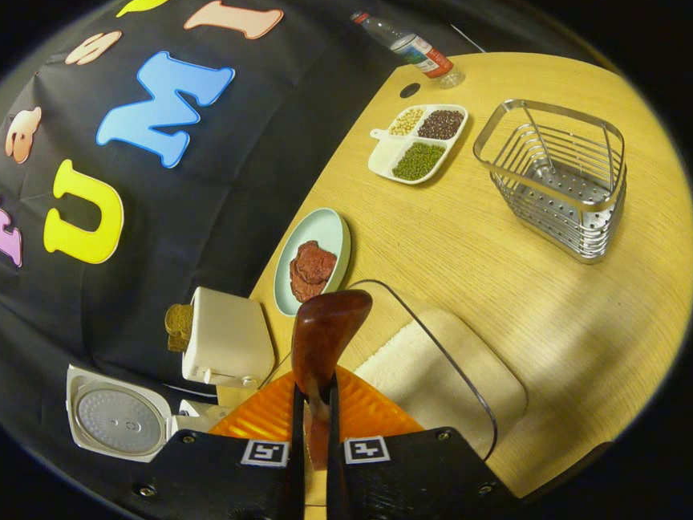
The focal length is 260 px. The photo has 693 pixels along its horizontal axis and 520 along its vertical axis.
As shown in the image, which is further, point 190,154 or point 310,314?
point 190,154

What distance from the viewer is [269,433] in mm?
73

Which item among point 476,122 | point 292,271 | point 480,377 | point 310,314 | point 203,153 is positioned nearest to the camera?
point 310,314

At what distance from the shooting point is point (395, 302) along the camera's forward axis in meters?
0.305

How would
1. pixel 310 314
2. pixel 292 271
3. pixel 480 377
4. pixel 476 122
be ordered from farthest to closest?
pixel 292 271, pixel 476 122, pixel 480 377, pixel 310 314

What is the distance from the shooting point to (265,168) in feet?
2.068

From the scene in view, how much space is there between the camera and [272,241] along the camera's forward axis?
73.0 centimetres

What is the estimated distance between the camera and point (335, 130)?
0.639m

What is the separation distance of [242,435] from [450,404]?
7.26 inches

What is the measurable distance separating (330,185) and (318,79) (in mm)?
374

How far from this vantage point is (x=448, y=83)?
314 millimetres

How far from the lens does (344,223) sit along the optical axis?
416 mm

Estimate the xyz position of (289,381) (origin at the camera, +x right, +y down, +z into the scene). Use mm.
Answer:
(-27, 72, 118)

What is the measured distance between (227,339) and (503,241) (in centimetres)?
42.8

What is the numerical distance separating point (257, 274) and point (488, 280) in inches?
26.54

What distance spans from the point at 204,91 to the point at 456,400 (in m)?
0.836

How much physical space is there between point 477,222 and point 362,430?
0.824ft

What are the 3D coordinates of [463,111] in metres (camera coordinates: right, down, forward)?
(0.178, -0.240, 0.288)

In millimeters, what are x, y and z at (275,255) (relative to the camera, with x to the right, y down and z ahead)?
(-182, -13, 648)

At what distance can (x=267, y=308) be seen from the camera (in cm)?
57.2

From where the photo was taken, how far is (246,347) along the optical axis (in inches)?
15.93

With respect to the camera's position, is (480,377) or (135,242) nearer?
(480,377)

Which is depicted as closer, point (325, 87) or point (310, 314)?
point (310, 314)
